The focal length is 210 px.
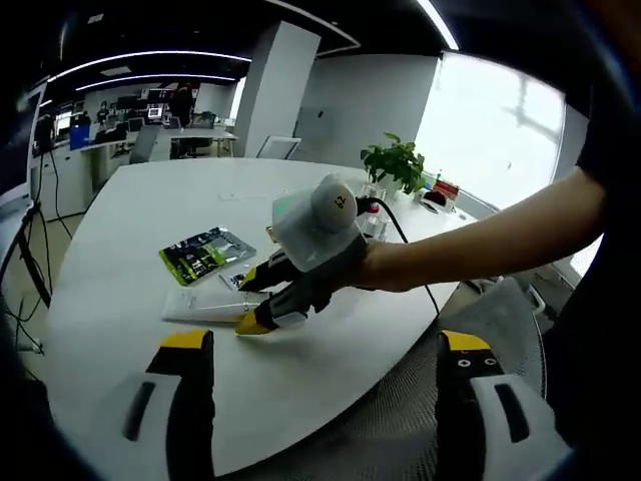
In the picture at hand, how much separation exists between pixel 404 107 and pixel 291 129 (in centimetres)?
169.1

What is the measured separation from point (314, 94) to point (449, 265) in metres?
4.169

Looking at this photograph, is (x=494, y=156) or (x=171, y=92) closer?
(x=494, y=156)

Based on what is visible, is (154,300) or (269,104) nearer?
(154,300)

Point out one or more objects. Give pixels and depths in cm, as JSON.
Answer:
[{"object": "potted plant", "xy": [396, 162], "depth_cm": 100.0}, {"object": "tube", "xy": [200, 306], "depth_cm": 23.2}]

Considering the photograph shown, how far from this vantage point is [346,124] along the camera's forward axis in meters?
2.993

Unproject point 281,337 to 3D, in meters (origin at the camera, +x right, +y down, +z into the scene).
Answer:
(-0.057, 0.126, 0.252)

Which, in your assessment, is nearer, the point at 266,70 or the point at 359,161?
the point at 266,70

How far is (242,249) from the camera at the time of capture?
1.268 ft

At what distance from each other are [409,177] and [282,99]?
97.48 inches

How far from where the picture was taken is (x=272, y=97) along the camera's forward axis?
7.852 feet

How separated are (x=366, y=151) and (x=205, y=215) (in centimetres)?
92.8

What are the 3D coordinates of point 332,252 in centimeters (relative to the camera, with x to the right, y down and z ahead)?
(0.5, 1.0, 17.7)

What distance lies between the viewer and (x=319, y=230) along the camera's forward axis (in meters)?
0.165

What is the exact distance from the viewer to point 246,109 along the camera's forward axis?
8.016 ft

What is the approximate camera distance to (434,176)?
7.467ft

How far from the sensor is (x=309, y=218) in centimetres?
16.2

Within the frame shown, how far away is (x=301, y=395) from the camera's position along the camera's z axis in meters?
0.188
